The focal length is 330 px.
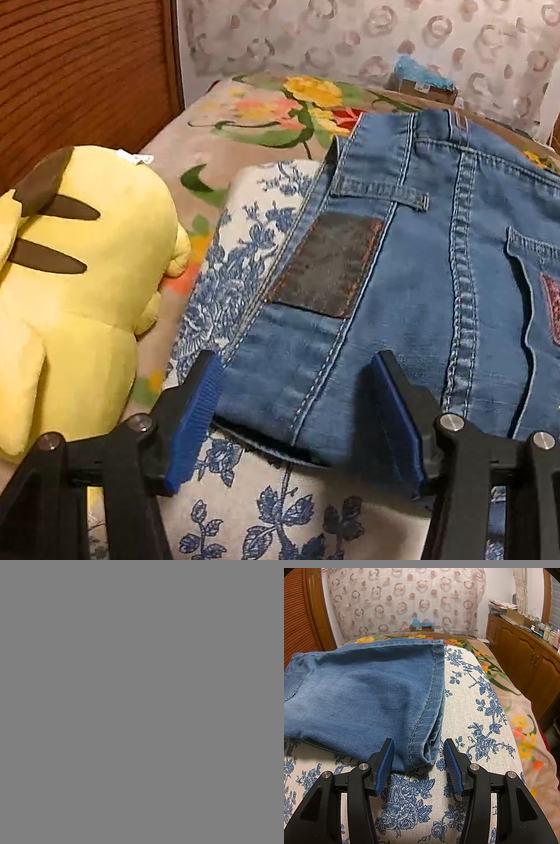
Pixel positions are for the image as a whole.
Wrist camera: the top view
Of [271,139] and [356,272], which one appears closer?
[356,272]

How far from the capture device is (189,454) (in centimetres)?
7.8

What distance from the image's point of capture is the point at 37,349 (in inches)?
8.74

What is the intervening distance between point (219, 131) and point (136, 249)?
18.71 inches

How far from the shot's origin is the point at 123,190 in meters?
0.323

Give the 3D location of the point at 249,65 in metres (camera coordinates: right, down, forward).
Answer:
(-0.188, -1.217, 1.588)

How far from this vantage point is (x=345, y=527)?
0.094m

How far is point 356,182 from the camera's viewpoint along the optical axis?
18.9cm

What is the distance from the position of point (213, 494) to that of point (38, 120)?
24.08 inches

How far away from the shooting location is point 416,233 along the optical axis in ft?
0.522

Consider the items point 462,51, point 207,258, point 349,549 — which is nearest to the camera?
point 349,549

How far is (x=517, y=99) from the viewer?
4.354 ft

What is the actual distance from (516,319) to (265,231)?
13.9cm

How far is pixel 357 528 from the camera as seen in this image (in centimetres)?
9.4

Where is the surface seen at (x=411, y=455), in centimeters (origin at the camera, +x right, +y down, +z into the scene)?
(3.1, 4.3, 6.7)

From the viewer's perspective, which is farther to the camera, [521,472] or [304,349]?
[304,349]

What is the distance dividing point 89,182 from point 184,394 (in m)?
0.311
